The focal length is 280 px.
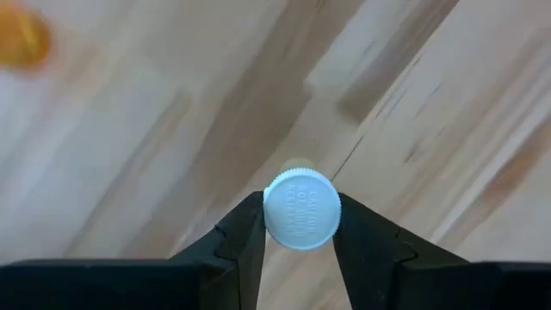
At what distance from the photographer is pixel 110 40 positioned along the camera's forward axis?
16.6 centimetres

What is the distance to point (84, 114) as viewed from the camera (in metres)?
0.169

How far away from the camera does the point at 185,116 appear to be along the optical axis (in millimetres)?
170

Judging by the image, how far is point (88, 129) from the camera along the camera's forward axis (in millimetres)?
169

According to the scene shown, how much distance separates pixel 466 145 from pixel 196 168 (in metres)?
0.170

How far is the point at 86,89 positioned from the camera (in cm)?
16.7

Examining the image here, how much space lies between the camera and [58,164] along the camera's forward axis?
0.171 metres

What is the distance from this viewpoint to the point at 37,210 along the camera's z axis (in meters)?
0.172

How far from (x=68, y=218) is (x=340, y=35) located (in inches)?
8.00

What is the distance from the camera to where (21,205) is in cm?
17.2

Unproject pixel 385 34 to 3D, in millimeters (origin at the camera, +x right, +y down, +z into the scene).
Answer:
(66, -75, 169)

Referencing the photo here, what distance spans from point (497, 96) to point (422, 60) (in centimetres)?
5.3

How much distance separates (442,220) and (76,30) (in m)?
0.255

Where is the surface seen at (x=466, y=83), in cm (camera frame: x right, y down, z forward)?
(11.7, -4.6, 17.2)

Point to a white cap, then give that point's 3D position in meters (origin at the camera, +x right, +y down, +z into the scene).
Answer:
(301,209), at (0.008, 0.017, 0.092)
